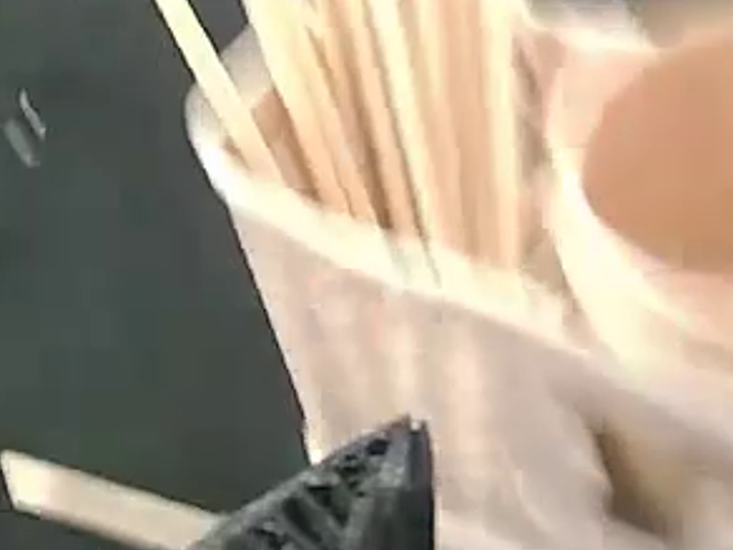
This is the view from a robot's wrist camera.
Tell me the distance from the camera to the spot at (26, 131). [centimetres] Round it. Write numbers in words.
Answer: Forty-two centimetres
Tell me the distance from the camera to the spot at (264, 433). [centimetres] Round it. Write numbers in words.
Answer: Thirty-five centimetres
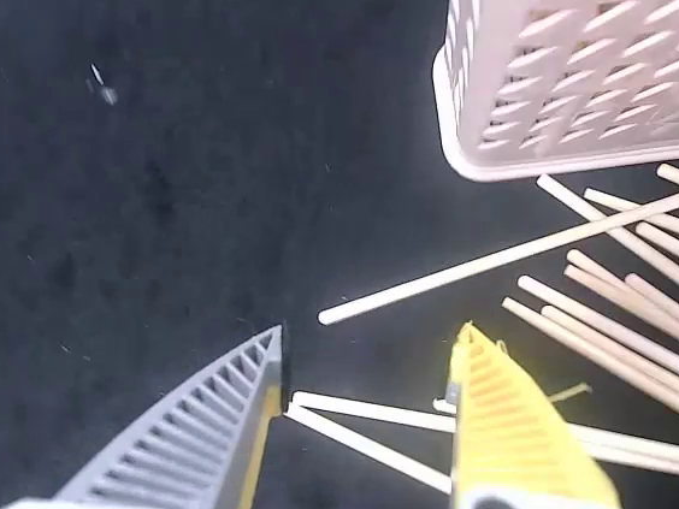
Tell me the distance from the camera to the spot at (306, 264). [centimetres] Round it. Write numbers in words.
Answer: Twenty-five centimetres
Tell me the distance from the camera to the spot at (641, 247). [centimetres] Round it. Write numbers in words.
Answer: Twenty-four centimetres
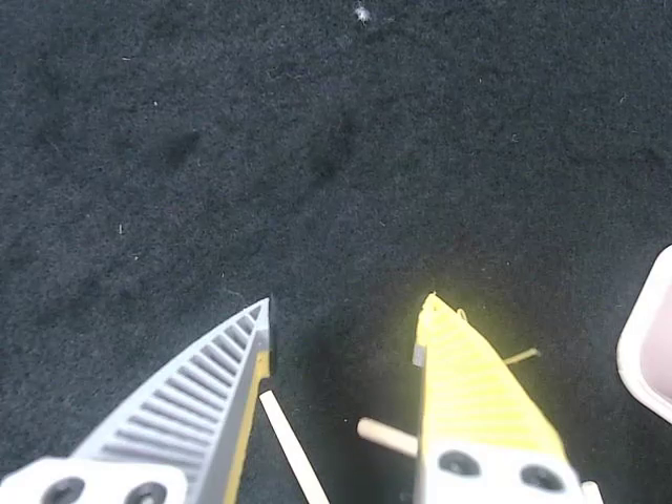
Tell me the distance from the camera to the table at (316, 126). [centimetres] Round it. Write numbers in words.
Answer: Eighteen centimetres
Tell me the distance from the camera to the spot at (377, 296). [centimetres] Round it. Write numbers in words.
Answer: Seventeen centimetres
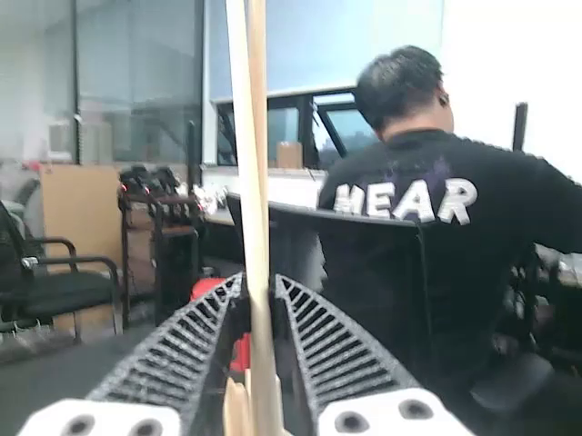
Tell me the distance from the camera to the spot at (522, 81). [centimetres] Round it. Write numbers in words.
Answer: One hundred ninety-four centimetres
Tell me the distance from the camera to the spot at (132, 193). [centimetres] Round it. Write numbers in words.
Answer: Two hundred thirty-two centimetres
